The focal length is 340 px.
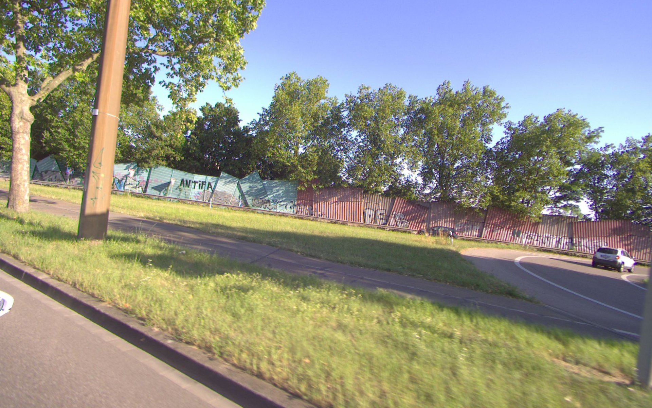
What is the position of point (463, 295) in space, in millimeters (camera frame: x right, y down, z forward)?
(3313, 1936, 8191)

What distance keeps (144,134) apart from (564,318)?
53.1 metres

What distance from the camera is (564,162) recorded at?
42545mm

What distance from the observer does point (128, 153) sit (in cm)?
5248

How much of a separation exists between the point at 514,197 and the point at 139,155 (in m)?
50.2

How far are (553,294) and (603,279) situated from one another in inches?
415

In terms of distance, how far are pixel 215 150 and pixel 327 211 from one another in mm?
20169

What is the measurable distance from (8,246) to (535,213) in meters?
45.2

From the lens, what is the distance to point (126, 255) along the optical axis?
20.7 feet

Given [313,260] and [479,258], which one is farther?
[479,258]

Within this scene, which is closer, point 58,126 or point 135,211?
point 135,211

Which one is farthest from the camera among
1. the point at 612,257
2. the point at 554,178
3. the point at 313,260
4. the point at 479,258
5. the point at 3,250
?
the point at 554,178

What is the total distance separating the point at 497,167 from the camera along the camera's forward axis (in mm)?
43770

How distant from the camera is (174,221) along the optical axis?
16.3 meters

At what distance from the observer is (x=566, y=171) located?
39.6 metres

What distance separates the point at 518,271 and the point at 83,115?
2392 inches

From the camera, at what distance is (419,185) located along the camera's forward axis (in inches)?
1856

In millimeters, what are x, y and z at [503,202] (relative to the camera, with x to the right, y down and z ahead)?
(24179, -1455, 46056)

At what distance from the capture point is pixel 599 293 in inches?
479

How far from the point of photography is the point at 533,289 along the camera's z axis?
10999 mm

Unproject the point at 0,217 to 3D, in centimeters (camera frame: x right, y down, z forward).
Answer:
(-847, 11, 869)

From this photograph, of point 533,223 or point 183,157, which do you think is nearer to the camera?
point 533,223

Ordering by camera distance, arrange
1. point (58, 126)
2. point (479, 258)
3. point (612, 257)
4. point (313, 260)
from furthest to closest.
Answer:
point (58, 126), point (612, 257), point (479, 258), point (313, 260)
